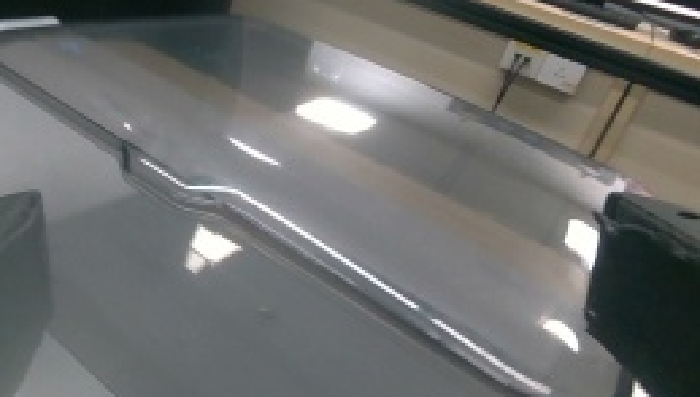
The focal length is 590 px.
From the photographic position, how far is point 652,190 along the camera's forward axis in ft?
4.583

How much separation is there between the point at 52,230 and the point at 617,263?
180 mm

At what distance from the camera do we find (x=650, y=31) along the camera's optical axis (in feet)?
4.871

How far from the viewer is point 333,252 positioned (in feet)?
0.481

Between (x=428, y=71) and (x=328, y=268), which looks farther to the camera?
(x=428, y=71)

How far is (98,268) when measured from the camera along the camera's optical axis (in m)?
0.191

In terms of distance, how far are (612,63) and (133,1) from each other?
108.5cm

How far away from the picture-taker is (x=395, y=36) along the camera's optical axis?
1.507 meters

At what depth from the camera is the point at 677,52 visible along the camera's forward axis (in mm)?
1236

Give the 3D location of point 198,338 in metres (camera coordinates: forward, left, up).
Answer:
(0.175, 0.046, -0.043)

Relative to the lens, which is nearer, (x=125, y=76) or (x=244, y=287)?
(x=244, y=287)

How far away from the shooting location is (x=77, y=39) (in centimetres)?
22.2

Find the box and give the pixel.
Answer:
[274, 187]

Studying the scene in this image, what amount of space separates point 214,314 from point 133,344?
4.6cm

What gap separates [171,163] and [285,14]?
155.4 centimetres

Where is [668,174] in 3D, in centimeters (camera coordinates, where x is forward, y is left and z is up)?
(137.3, -67.8, 5.5)

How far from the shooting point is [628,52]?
3.280ft

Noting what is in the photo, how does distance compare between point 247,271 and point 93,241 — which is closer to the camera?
point 247,271
